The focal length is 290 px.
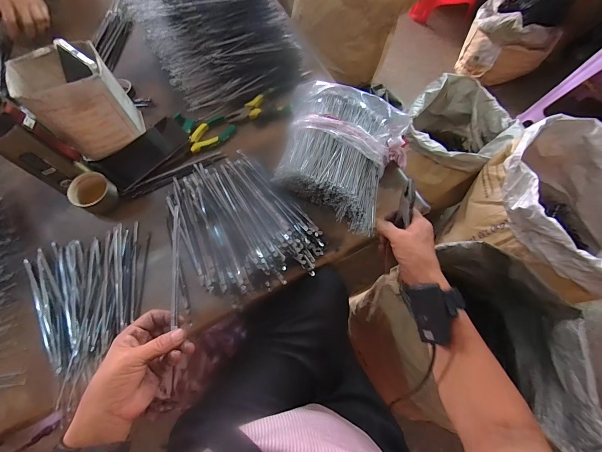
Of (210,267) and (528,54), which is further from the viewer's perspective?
(528,54)

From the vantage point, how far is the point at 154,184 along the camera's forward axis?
0.545m

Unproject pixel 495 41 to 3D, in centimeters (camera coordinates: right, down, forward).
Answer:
(87.5, -82.7, 132.0)

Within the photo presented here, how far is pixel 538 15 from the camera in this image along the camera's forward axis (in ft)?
3.867

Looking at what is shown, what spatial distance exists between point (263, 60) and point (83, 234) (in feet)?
1.558

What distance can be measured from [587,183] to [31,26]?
133.6 cm

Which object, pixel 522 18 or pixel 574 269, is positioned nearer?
pixel 574 269

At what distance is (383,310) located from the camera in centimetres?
64.2

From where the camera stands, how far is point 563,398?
1.831ft

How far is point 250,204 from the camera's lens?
0.473m

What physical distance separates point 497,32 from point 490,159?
97.3 centimetres

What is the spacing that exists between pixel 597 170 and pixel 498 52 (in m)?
0.939

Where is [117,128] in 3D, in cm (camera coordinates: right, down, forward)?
(-31.9, -17.0, 51.1)

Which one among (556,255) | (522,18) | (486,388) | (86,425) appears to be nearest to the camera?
(86,425)

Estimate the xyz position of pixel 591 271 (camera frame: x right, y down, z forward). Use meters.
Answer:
(0.533, 0.084, 0.539)

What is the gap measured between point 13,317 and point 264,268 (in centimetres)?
39.9

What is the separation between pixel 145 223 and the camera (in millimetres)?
516

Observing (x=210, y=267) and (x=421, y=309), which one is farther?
(x=210, y=267)

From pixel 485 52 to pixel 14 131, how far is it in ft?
5.665

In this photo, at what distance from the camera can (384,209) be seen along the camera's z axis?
0.546 metres

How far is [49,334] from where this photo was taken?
1.428 ft

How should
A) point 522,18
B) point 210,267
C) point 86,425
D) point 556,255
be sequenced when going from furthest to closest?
point 522,18
point 556,255
point 210,267
point 86,425

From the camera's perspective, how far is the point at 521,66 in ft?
4.391
